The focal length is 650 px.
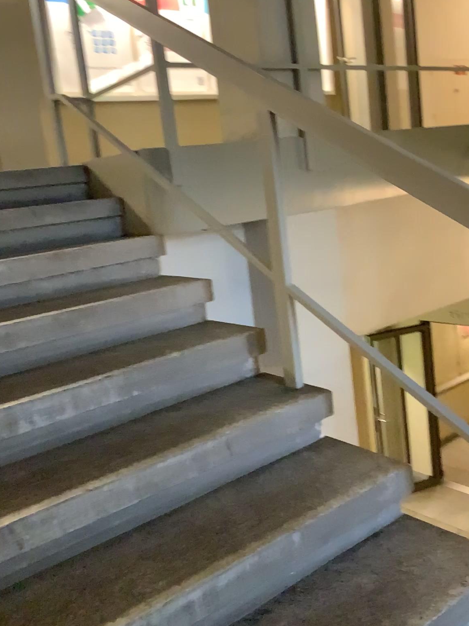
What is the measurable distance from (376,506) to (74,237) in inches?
62.7

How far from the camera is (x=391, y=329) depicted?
162 inches

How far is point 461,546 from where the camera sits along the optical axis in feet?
5.62

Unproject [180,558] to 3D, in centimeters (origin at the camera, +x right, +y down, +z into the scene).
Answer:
(-12, 56, 150)

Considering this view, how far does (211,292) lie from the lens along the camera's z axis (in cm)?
334

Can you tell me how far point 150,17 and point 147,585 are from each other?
6.26 ft

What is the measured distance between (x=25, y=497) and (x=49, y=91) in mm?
2086

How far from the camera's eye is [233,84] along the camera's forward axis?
1975 mm

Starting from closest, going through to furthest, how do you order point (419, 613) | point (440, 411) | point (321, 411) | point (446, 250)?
1. point (419, 613)
2. point (440, 411)
3. point (321, 411)
4. point (446, 250)

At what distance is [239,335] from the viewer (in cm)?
220

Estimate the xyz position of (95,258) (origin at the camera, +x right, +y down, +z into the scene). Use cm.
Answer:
(-51, -20, 238)

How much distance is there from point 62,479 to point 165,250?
1.60 m

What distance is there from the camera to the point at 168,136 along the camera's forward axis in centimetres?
252

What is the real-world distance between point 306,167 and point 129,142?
90cm

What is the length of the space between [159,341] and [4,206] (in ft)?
3.29

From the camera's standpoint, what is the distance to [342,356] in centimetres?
325

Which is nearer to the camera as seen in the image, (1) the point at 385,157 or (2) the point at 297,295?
(1) the point at 385,157

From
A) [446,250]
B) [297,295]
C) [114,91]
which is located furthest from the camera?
[446,250]

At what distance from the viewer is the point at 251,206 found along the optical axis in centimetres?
293

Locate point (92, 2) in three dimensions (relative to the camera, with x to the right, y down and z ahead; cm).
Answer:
(-56, -122, 250)

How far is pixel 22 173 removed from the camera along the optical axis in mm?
2873

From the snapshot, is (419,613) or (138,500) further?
(138,500)

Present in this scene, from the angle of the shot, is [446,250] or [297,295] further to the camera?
[446,250]
